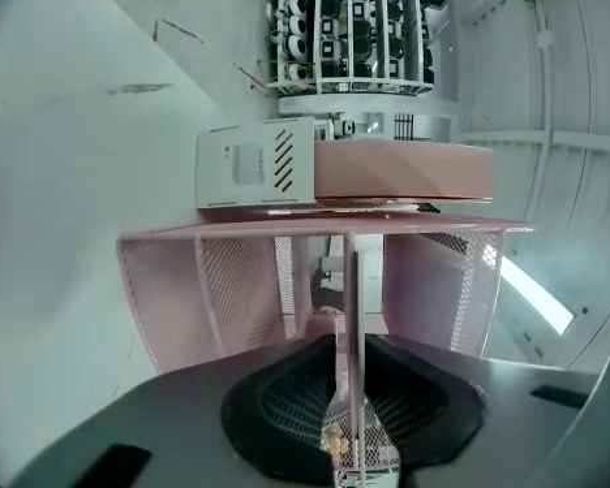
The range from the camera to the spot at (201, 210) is 20.9 centimetres.
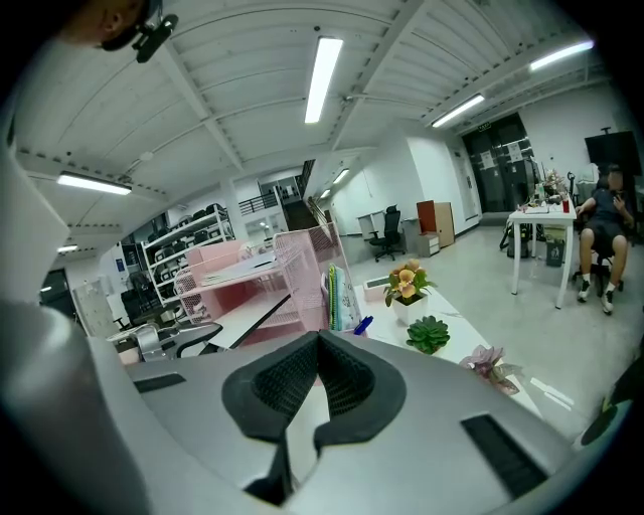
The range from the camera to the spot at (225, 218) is 282.2 centimetres.
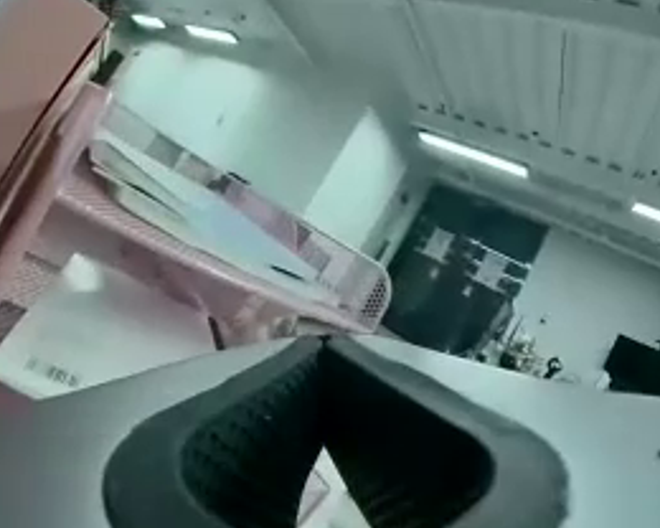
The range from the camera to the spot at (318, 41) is 372.4 centimetres.
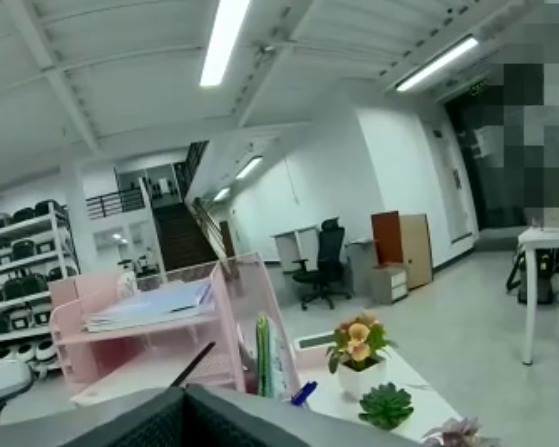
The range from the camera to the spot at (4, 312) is 170.5 centimetres.
